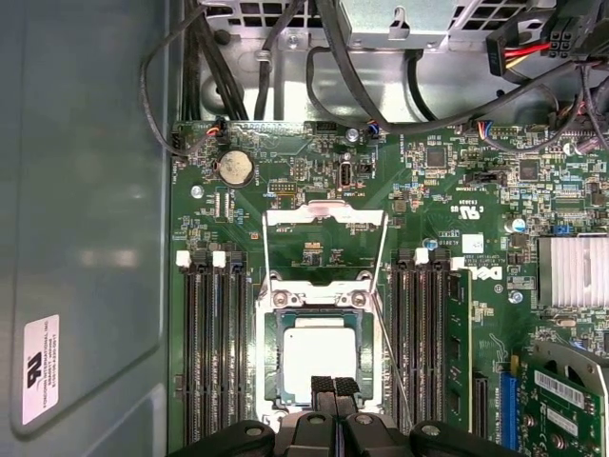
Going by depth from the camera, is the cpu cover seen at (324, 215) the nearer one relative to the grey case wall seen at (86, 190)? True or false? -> False.
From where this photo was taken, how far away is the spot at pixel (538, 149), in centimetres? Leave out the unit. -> 23.3
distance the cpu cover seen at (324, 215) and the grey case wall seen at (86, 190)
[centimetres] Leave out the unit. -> 12.7
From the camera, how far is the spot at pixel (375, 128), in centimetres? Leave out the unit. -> 21.1
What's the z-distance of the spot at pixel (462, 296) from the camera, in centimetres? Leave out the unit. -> 20.3
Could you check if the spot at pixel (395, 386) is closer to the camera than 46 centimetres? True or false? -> True.
